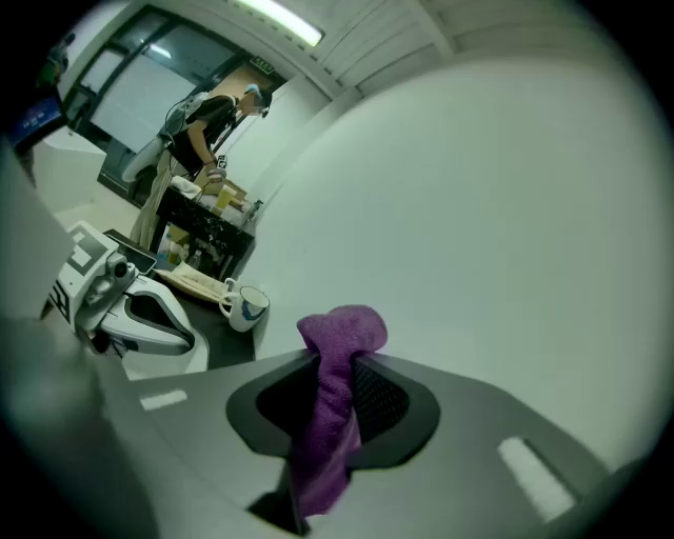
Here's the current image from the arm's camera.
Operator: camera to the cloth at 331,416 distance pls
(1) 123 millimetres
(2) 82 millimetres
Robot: (2)
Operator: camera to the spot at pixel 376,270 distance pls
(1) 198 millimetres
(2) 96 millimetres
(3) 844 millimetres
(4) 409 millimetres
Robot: (1)
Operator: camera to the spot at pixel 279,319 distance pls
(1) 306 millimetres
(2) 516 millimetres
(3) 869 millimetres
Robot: (1)
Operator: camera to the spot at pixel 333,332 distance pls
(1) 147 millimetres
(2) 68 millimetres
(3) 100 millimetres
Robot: (3)
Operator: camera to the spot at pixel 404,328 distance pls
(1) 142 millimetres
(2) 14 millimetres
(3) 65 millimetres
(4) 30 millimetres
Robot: (1)
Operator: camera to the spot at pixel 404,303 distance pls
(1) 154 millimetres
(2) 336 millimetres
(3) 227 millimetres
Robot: (1)
